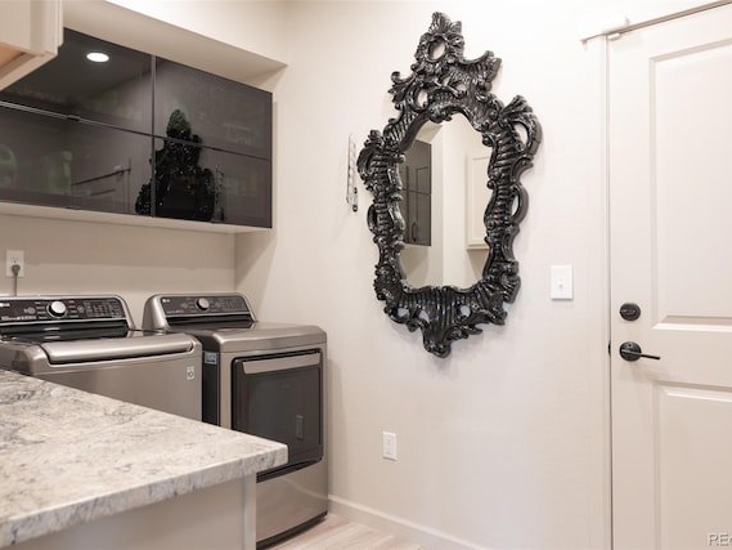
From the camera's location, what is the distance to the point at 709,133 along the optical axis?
178cm

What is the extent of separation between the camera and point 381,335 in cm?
260

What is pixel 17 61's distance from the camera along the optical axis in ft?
2.54

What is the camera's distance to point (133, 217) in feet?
8.23

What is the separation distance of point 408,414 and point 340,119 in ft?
4.73

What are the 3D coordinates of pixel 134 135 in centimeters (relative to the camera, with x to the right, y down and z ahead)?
(-100, -60, 248)

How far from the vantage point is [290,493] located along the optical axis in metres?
2.51

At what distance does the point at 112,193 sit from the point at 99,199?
0.06m

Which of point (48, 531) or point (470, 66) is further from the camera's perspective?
point (470, 66)

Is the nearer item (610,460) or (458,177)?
(610,460)

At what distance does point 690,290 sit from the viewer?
181 centimetres

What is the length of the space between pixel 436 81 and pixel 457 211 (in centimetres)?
55

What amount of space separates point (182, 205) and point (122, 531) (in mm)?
2090

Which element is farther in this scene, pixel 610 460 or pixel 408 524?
pixel 408 524

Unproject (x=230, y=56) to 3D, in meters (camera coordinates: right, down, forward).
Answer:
(-0.69, -1.12, 2.91)

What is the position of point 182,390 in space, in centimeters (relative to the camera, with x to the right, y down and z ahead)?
(-71, 45, 221)

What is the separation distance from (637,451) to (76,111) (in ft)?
8.08

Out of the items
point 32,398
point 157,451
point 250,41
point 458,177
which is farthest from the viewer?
point 250,41

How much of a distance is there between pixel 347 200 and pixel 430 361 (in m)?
0.88

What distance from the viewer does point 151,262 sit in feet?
9.70

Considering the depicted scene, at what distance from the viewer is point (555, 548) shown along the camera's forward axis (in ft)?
6.73

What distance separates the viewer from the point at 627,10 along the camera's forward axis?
192cm

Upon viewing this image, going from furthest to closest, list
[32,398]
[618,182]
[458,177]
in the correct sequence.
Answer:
1. [458,177]
2. [618,182]
3. [32,398]
